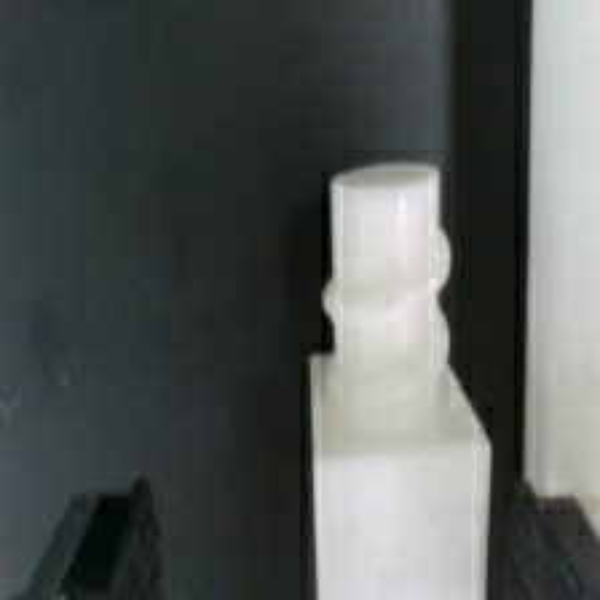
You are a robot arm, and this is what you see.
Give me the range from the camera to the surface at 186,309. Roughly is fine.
10 centimetres from the camera.

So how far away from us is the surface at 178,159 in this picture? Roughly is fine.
Roughly 9 centimetres from the viewpoint.

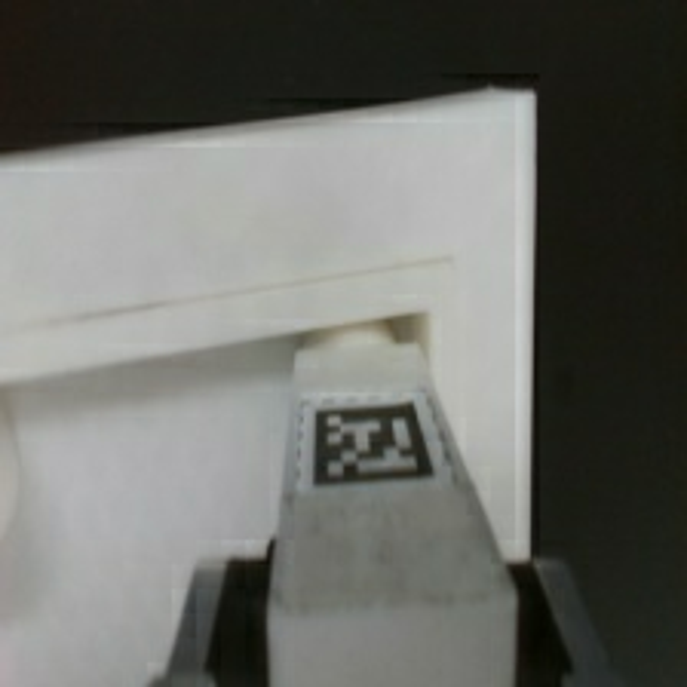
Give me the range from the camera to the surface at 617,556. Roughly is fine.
17 centimetres from the camera.

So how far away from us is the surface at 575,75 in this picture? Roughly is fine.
Roughly 14 centimetres from the viewpoint.

